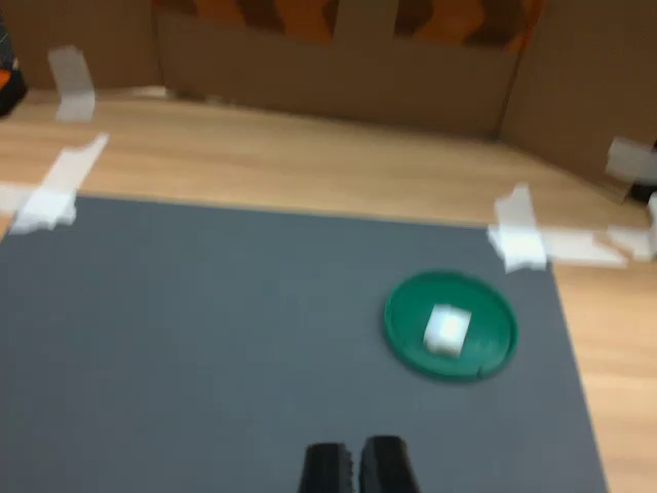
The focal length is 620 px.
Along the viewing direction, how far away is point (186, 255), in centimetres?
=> 45.9
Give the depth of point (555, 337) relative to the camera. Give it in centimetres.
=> 42.0
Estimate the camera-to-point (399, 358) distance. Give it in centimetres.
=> 40.1
